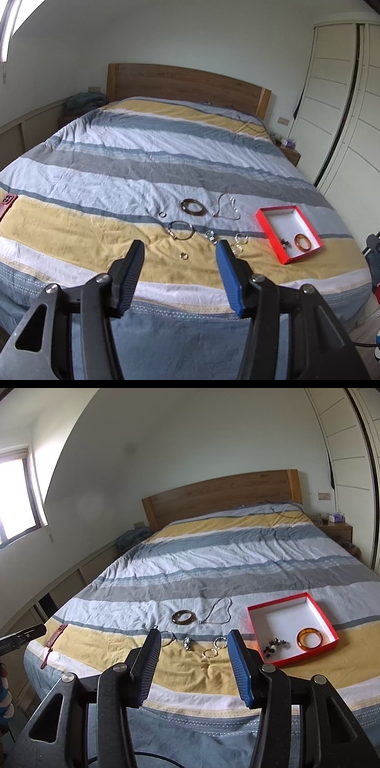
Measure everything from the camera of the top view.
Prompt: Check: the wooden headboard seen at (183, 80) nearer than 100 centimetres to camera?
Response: No.

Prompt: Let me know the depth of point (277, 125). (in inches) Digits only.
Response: 79.8

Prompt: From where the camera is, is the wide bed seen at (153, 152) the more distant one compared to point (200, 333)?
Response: Yes.

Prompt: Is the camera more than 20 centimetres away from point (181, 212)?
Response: Yes.

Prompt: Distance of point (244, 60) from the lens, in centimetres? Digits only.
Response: 155.2

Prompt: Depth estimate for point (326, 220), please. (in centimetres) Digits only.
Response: 64.5

